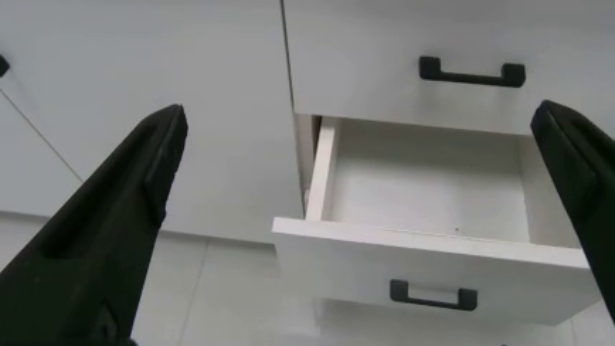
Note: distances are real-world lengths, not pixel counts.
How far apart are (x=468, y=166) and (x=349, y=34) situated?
452 millimetres

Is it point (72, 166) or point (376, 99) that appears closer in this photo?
point (376, 99)

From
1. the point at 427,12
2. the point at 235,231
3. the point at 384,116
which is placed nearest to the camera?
the point at 427,12

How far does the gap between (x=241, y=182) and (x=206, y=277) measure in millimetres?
511

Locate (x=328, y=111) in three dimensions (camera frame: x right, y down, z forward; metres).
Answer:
(0.023, -0.066, 0.490)

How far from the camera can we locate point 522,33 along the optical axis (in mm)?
372

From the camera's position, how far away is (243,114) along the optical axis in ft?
1.657

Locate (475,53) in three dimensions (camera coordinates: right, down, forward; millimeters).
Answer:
(150, -107, 397)

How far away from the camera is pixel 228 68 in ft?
1.466

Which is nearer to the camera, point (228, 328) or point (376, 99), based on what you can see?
point (376, 99)

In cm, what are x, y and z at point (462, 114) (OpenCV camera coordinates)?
(16.4, -6.2, 47.4)

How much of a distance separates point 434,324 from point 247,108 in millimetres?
701

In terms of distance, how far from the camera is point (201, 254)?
1091 millimetres

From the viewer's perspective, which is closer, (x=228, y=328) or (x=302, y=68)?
(x=302, y=68)

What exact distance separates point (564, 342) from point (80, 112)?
988 millimetres

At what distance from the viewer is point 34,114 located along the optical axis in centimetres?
54.4

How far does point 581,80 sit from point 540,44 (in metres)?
0.069

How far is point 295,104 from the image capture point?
1.591 ft

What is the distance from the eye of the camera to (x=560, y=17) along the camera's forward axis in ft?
1.168

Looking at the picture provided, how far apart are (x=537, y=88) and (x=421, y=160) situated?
0.348 m

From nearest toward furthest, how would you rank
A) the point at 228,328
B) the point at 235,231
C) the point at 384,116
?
the point at 384,116 → the point at 235,231 → the point at 228,328

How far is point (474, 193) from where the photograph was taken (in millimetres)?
738

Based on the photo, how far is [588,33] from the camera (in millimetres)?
366
